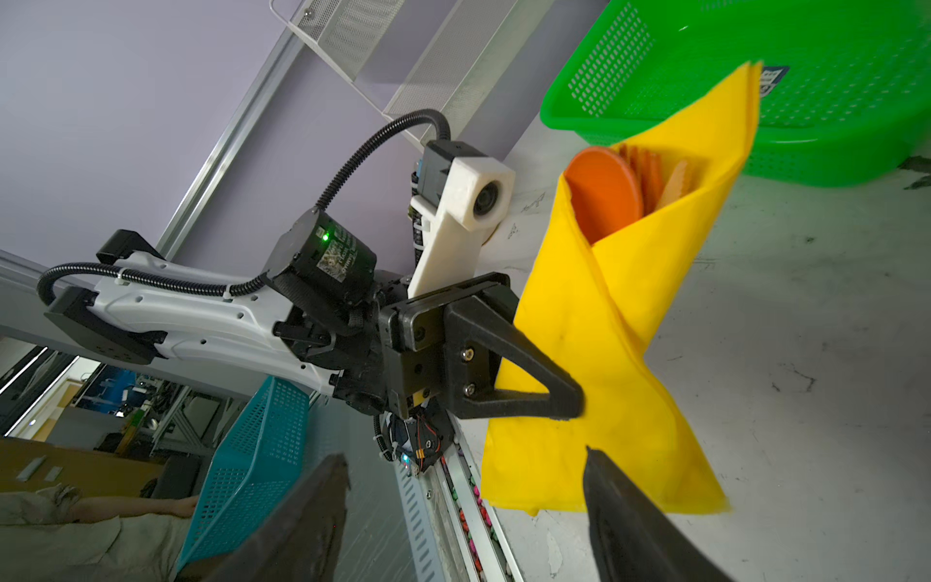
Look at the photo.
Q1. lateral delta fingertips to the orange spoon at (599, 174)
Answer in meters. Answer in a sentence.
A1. I need to move sideways to line up with the orange spoon at (599, 174), and the move is 0.055 m to the right.

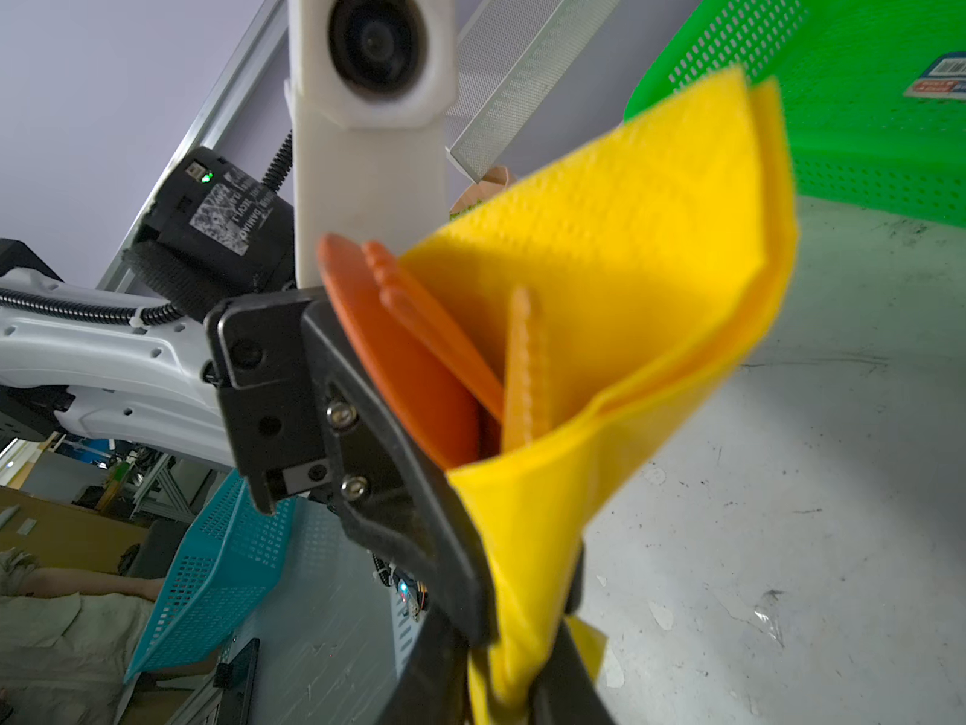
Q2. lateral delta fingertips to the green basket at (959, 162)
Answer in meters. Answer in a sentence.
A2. I need to move sideways to line up with the green basket at (959, 162), and the move is 0.202 m to the right.

